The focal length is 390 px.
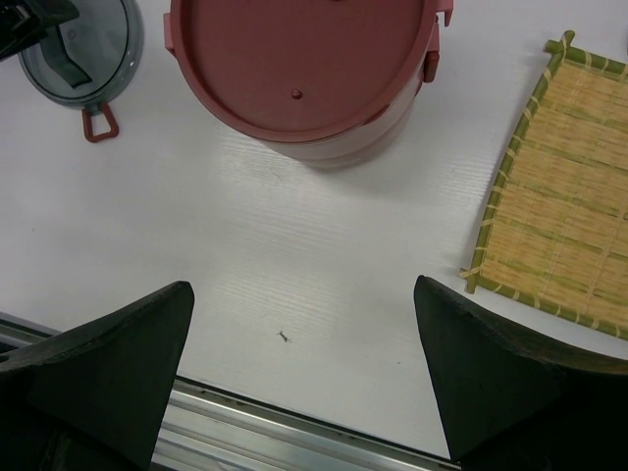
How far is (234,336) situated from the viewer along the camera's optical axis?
15.69 inches

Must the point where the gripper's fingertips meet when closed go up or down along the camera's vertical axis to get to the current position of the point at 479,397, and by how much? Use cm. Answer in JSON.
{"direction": "down", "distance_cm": 1.9}

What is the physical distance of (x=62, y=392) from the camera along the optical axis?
74mm

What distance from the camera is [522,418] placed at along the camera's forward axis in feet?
0.239

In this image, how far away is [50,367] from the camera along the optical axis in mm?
71

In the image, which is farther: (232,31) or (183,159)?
(183,159)

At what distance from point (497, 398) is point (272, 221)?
31.6 centimetres

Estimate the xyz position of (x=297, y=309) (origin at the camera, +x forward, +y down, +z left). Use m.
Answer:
(0.384, 0.070, 0.018)

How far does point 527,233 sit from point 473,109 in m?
0.118

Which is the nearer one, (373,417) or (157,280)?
(373,417)

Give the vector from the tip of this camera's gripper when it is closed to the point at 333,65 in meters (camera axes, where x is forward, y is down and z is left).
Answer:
(0.061, -0.113, -0.014)

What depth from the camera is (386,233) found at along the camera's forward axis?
36.3cm

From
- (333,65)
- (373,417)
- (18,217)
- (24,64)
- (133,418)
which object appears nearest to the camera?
(133,418)

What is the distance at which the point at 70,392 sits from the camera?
7.6 centimetres

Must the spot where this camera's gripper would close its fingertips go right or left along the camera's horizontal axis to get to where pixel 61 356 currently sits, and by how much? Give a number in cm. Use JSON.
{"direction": "left", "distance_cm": 4.6}

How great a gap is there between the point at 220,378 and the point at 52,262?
23.5cm

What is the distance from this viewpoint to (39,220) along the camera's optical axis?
43.7 centimetres

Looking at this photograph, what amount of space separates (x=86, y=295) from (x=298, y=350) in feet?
0.813

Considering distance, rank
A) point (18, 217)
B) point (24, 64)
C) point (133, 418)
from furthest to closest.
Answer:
point (18, 217) → point (24, 64) → point (133, 418)

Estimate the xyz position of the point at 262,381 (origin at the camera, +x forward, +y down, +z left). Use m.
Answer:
(0.395, 0.146, 0.055)

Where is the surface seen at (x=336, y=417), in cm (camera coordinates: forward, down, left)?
(38.2, 17.7, -2.0)

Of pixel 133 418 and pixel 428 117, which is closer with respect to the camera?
pixel 133 418

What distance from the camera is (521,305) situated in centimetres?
34.2

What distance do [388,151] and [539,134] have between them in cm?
12.7

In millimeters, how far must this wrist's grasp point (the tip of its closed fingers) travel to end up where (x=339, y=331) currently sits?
240

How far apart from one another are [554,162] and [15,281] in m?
0.580

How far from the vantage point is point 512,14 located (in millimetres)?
330
